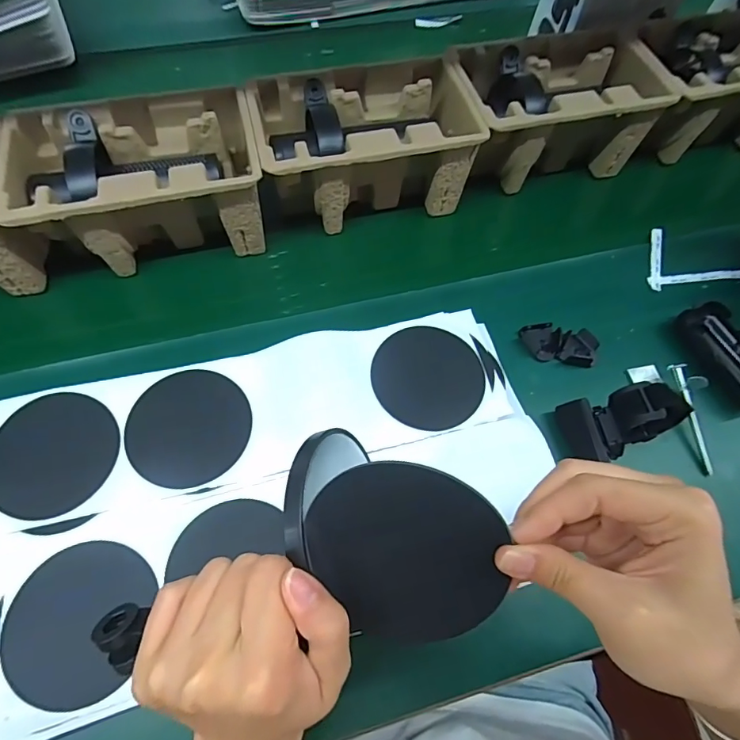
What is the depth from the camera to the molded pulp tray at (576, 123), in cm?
54.5
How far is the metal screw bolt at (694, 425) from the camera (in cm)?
41.2
